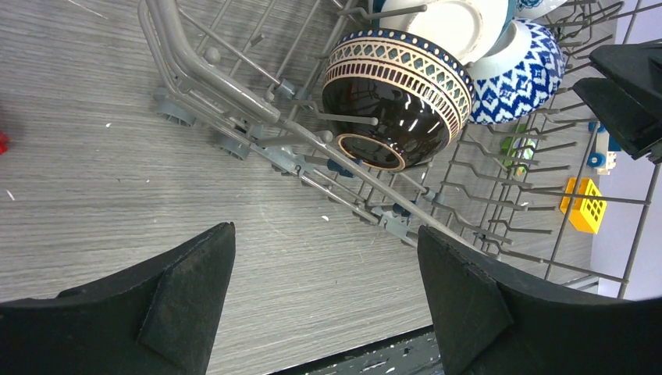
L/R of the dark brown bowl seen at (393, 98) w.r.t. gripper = right
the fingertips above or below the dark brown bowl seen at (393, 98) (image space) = below
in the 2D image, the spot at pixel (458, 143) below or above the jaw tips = above
